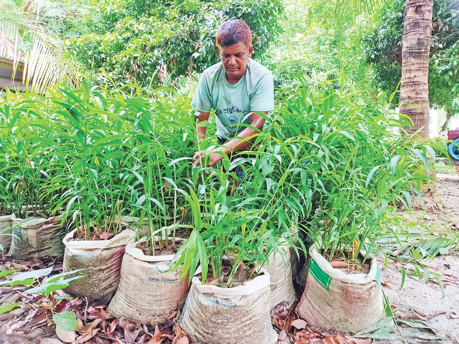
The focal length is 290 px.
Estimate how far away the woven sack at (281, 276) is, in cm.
128.1
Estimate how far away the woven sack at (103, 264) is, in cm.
124.7
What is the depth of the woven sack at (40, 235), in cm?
159.3
